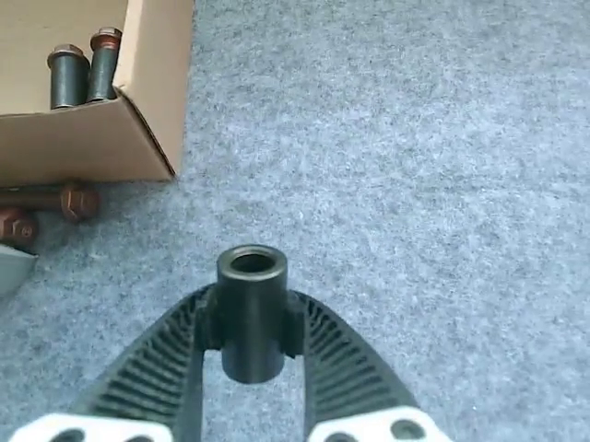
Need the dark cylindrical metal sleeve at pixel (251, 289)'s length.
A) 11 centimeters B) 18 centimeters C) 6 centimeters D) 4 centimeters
D
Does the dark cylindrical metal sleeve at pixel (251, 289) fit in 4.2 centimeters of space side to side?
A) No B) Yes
B
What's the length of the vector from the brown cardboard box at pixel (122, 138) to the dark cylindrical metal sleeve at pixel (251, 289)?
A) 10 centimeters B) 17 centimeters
A
